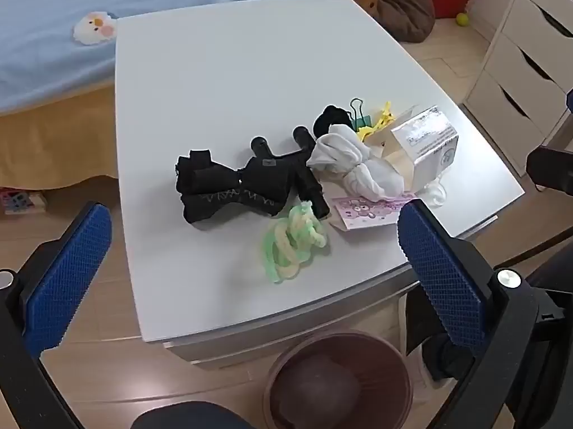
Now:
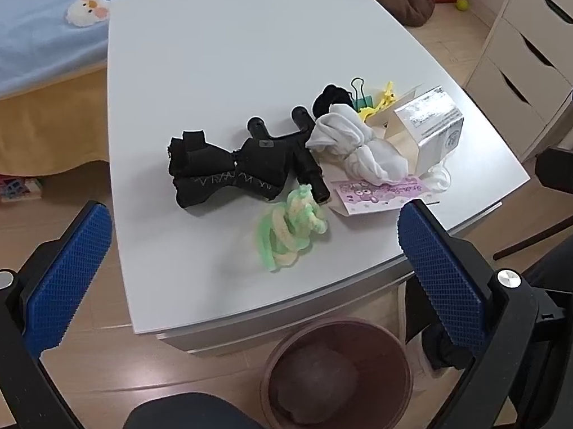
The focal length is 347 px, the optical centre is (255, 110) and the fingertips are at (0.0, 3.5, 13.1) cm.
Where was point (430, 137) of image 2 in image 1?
[425, 155]
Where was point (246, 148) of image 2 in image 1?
[250, 166]
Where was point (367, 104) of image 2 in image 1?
[366, 123]
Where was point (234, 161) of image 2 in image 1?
[239, 178]
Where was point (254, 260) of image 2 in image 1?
[258, 272]
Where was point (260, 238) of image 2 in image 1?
[263, 252]
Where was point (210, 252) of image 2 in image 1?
[216, 265]
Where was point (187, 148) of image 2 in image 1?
[194, 166]
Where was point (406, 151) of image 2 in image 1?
[402, 169]
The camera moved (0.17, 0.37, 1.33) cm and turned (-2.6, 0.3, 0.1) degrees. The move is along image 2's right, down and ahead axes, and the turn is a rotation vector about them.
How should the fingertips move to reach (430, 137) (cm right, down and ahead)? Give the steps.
Same point in image 1: (425, 155)
Lens distortion: too large to triangulate
Depth ≈ 22.2 cm
Right of the camera ≈ 12.3 cm
Down from the camera ≈ 1.9 cm
From the fingertips = (right, down, depth) − fingertips = (12.3, 1.9, 22.2) − (0.0, 3.5, 13.1) = (12.3, -1.6, 9.1) cm
Between the fingers? no
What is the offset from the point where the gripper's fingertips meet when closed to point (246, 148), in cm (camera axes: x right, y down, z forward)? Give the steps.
Same point in image 1: (250, 166)
Lens distortion: small
Corrected for the turn = (250, 166) rotated by (2.6, -0.3, -0.1) degrees = (248, 150)
Shift in x = 248 − 246 = 2 px, too small to triangulate
Depth ≈ 22.2 cm
Right of the camera = (x − centre x) × depth ÷ focal length = (246 − 255) × 22.2 ÷ 347 = -0.6 cm
Down from the camera = (y − centre y) × depth ÷ focal length = (148 − 110) × 22.2 ÷ 347 = 2.4 cm
From the fingertips = (right, down, depth) − fingertips = (-0.6, 2.4, 22.2) − (0.0, 3.5, 13.1) = (-0.6, -1.1, 9.1) cm
Between the fingers? no
